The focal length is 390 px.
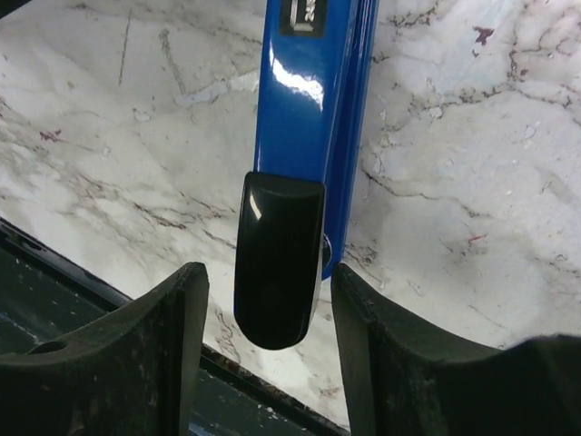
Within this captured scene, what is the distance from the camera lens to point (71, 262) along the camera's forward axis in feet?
0.79

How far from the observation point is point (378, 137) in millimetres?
157

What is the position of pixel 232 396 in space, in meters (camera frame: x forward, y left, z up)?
(0.259, 0.038, -0.119)

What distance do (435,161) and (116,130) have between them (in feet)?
0.48

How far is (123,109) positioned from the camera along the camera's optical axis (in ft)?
0.59

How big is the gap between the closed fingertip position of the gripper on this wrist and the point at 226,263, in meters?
0.06

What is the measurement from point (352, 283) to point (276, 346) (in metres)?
0.04

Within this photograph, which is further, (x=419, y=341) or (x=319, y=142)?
(x=319, y=142)

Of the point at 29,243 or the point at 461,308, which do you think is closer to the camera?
the point at 461,308

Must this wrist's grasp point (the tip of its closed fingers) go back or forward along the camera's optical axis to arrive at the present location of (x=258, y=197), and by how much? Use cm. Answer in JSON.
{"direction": "back", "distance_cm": 3.5}

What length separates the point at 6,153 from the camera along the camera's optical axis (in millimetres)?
213

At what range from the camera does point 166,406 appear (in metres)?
0.09

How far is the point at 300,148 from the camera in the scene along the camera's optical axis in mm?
114

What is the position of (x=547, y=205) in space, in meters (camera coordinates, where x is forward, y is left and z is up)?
(0.152, -0.099, 0.005)

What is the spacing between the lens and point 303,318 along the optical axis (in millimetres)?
127

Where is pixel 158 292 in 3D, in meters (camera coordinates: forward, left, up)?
(0.108, 0.037, -0.021)

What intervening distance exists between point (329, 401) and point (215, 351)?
0.07m

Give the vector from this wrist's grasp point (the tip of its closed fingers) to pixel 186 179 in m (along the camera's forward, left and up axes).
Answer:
(0.041, 0.042, 0.038)

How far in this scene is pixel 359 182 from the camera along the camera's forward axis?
168 mm

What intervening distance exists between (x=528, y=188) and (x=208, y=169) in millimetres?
134

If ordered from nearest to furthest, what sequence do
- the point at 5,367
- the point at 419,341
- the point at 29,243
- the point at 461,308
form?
the point at 5,367
the point at 419,341
the point at 461,308
the point at 29,243

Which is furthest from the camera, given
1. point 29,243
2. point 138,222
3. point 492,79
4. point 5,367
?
point 29,243

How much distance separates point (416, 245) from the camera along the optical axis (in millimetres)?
174

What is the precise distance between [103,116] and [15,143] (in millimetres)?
64

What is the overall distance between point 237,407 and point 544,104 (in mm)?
243

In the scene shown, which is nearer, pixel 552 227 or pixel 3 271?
pixel 552 227

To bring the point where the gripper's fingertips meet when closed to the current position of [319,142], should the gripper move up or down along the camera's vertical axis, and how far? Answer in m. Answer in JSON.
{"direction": "up", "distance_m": 0.041}
